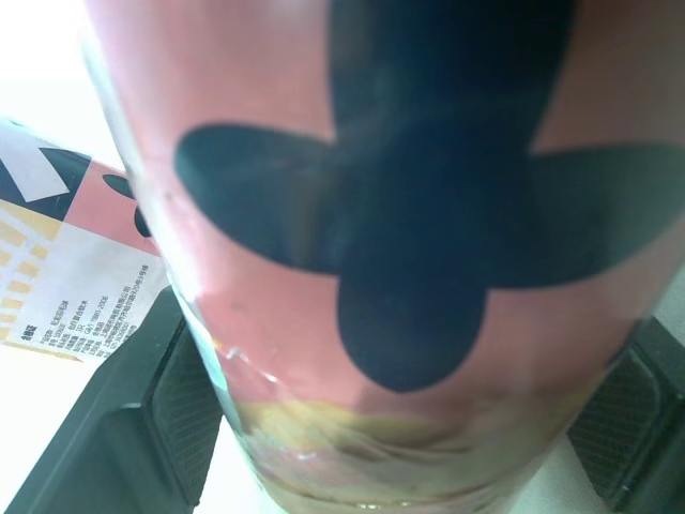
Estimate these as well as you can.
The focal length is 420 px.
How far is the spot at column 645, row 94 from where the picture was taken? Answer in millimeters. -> about 39 mm
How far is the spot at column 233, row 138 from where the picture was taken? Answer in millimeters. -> about 42 mm
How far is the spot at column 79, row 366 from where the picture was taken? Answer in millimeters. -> about 135 mm
